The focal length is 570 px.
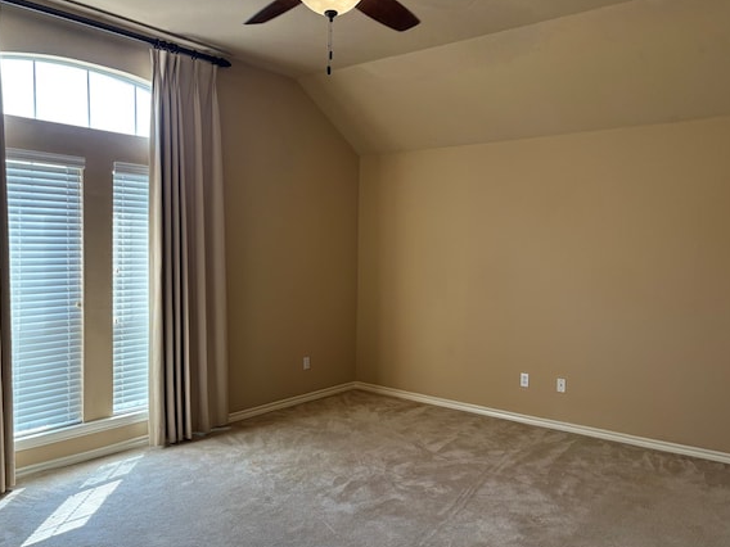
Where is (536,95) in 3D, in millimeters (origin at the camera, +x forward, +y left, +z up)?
(4243, -1271, 1321)

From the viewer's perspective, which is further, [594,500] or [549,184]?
[549,184]

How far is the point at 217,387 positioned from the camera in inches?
172

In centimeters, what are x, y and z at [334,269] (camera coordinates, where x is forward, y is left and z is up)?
(551, 29, 4)

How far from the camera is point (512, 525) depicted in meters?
2.95

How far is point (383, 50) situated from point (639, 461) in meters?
3.39

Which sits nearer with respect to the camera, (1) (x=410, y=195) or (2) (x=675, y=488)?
(2) (x=675, y=488)

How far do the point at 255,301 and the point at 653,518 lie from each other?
10.4 feet

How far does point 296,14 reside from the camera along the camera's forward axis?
11.6 feet

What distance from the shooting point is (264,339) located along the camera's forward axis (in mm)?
4865

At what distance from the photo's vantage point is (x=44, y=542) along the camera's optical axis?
268 cm

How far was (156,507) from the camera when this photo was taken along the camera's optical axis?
10.1 ft

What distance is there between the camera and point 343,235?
5.60 m

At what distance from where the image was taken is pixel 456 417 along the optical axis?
15.8 feet

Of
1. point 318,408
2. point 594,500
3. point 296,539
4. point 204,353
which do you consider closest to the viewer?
point 296,539

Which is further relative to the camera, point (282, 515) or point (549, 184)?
point (549, 184)

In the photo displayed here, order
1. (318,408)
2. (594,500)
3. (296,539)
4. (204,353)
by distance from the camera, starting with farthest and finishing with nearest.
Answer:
(318,408), (204,353), (594,500), (296,539)

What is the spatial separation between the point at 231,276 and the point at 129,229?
92 centimetres

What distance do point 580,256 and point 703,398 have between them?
1.29 m

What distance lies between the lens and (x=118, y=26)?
3720mm

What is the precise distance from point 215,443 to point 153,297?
1.13 m

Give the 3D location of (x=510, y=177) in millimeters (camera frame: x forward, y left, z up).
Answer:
(4793, -1220, 802)

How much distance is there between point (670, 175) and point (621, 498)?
2250mm
